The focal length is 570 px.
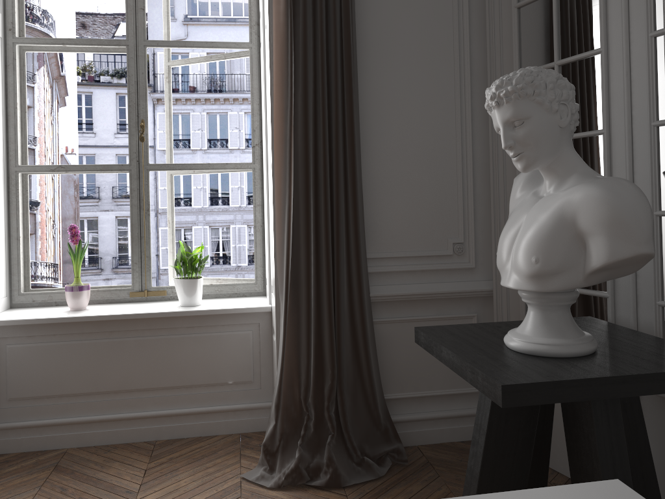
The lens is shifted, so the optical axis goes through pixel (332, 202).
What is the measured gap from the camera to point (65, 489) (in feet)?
8.36

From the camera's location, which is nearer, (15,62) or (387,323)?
(387,323)

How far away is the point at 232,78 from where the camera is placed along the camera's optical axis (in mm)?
6312

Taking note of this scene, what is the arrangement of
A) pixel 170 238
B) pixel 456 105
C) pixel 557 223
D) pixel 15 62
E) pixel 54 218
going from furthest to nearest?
pixel 54 218, pixel 170 238, pixel 15 62, pixel 456 105, pixel 557 223

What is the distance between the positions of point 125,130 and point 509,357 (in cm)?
528

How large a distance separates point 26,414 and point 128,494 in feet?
2.87

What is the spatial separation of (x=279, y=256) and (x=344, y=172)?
52 centimetres

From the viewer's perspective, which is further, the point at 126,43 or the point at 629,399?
the point at 126,43

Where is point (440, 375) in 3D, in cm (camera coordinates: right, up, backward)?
(56, -90, -297)

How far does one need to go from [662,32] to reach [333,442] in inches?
85.9

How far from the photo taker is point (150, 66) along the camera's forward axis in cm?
617

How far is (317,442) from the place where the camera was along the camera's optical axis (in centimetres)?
265

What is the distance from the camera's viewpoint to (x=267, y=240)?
3190mm

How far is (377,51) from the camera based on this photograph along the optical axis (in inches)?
116

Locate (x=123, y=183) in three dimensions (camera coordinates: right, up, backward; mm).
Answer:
(-2217, 205, -6094)

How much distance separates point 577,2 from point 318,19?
3.79 ft

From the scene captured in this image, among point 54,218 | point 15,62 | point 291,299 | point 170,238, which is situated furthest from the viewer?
point 54,218

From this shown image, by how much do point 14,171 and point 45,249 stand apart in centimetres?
288

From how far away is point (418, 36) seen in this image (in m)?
2.98

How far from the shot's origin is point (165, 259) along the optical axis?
6.18 meters

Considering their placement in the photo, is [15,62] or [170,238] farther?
[170,238]

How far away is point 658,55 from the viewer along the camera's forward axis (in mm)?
2123

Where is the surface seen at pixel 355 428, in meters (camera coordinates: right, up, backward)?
(0.11, -1.07, -2.72)
